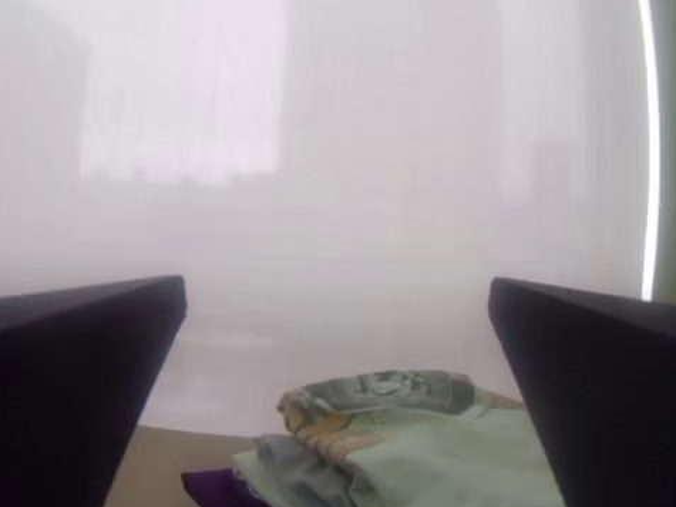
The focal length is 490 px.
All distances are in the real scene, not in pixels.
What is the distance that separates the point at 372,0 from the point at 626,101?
443mm

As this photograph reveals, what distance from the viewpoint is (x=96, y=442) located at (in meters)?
0.069

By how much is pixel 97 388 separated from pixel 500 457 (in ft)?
0.931

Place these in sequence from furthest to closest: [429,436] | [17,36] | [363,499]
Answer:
[17,36] > [429,436] > [363,499]

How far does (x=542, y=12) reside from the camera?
638mm

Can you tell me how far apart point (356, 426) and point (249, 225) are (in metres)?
0.391

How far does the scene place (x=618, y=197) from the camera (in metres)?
0.686

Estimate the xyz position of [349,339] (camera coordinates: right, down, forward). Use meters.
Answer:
(0.016, 0.123, 0.688)

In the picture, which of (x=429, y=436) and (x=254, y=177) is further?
(x=254, y=177)

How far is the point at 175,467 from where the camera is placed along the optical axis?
1.539 feet

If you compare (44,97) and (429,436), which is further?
(44,97)

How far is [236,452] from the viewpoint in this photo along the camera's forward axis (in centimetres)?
52.0

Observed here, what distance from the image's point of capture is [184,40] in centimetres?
62.3

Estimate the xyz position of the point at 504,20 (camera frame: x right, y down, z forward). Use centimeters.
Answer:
(25.2, -33.9, 63.9)

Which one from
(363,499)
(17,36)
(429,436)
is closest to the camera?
(363,499)

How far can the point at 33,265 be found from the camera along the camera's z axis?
652 millimetres

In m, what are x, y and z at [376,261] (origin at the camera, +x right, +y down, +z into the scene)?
(0.053, 0.011, 0.677)

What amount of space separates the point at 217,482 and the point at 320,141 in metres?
0.451

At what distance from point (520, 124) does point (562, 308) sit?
65.7 centimetres

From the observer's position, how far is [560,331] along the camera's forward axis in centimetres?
8.0

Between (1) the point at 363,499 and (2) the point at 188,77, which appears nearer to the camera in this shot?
(1) the point at 363,499

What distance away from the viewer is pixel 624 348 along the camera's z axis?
0.205ft

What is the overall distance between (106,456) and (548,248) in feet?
2.336
